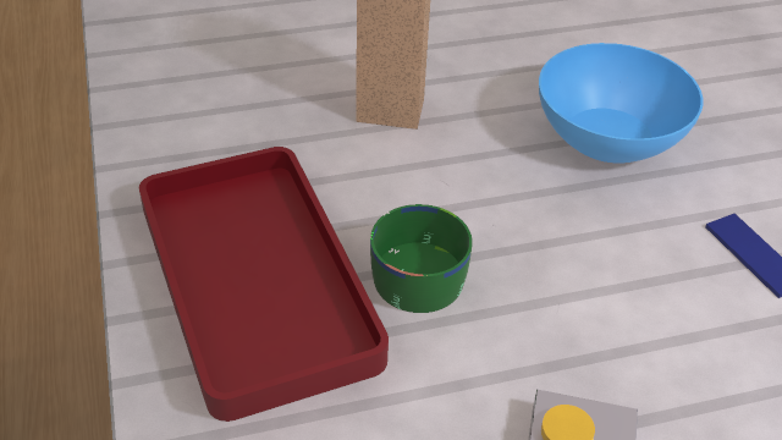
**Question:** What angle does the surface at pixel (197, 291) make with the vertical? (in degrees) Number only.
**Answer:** 90

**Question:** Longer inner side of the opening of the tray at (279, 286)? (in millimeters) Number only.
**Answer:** 199

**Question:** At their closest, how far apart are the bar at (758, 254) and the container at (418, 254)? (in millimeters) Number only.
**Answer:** 185

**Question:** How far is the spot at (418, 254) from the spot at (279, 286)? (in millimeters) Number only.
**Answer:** 98

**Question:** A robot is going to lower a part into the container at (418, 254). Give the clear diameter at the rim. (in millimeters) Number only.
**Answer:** 63

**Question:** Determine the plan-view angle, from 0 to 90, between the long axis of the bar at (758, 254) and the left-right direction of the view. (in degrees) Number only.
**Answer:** 63

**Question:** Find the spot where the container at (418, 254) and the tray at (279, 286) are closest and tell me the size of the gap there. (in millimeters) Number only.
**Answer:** 12

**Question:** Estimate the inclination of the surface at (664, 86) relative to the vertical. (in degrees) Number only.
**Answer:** 28

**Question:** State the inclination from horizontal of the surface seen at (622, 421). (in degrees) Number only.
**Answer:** 0

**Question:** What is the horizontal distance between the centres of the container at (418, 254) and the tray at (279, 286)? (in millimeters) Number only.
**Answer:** 109

